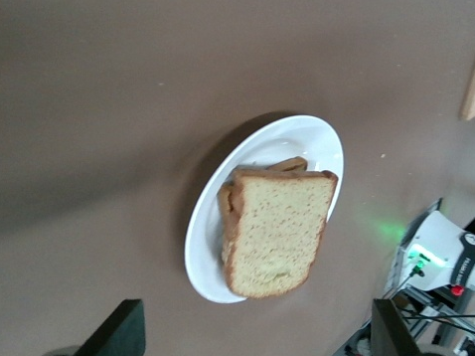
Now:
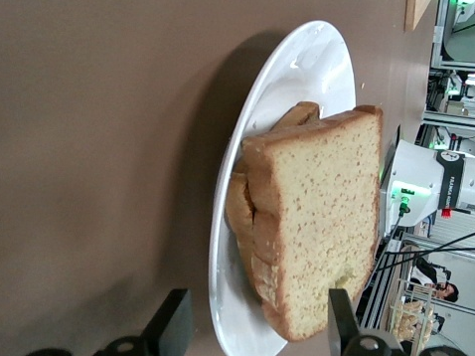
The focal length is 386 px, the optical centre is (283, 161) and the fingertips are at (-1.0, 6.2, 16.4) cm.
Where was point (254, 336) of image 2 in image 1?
[214, 282]
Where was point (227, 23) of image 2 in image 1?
[251, 105]
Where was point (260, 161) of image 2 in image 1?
[237, 182]
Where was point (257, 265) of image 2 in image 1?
[224, 239]
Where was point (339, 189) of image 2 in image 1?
[288, 215]
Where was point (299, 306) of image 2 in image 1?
[242, 274]
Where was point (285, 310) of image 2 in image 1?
[232, 271]
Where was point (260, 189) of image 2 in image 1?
[235, 197]
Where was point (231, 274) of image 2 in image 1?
[210, 240]
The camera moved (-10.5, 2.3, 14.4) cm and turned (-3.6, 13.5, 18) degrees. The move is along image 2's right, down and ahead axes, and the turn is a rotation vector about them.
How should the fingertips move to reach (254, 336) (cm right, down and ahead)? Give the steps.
In image 1: (214, 282)
Lens distortion: small
Without the rotation = (214, 282) rotated by (3.6, -13.5, -18) degrees = (158, 293)
Shift in x = 158 − 254 = -96 px
Pixels from centre = 158 − 283 = -125 px
Depth = (focal length × move right − pixels from centre × move ahead) / shift = (386 × (-10.5) − (-125) × 14.4) / (-96) = (-4053 − (-1800)) / (-96) = -2253 / (-96) = 23.5 cm
Right of the camera = (x − centre x) × depth / focal length = (254 − 283) × 23.5 / 386 = -1.8 cm
Down from the camera = (y − centre y) × depth / focal length = (336 − 161) × 23.5 / 386 = 10.7 cm
From the fingertips = (right, down, depth) − fingertips = (-1.8, 10.7, 23.5) − (-1.0, 6.2, 16.4) = (-0.8, 4.5, 7.1) cm
Between the fingers? no
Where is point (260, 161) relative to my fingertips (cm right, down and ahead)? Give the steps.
In image 1: (237, 182)
Lens distortion: small
Without the rotation = (237, 182) rotated by (3.6, -13.5, -18) degrees = (148, 187)
Shift in x = 148 − 260 = -112 px
Pixels from centre = 148 − 283 = -135 px
Depth = (focal length × move right − pixels from centre × move ahead) / shift = (386 × (-10.5) − (-135) × 14.4) / (-112) = (-4053 − (-1944)) / (-112) = -2109 / (-112) = 18.8 cm
Right of the camera = (x − centre x) × depth / focal length = (260 − 283) × 18.8 / 386 = -1.1 cm
Down from the camera = (y − centre y) × depth / focal length = (161 − 161) × 18.8 / 386 = 0.0 cm
From the fingertips = (right, down, depth) − fingertips = (-1.1, 0.0, 18.8) − (-1.0, 6.2, 16.4) = (-0.1, -6.2, 2.4) cm
Between the fingers? no
